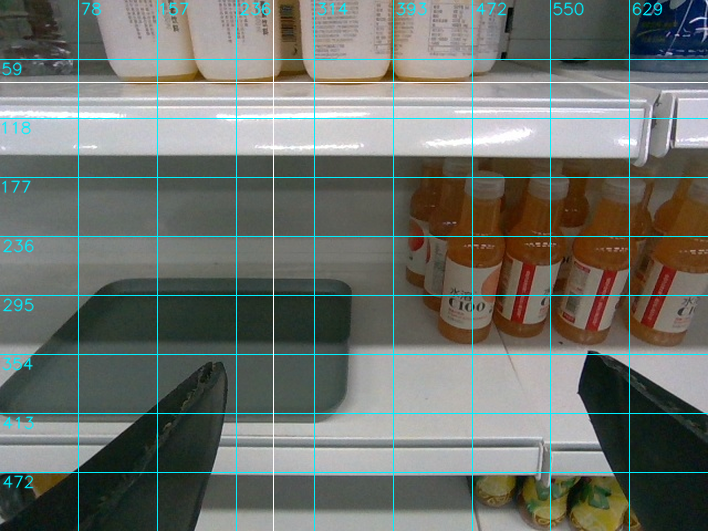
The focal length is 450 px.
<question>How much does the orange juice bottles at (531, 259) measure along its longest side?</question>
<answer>roughly 19.6 cm</answer>
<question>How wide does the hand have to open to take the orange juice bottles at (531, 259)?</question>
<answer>roughly 6.3 cm</answer>
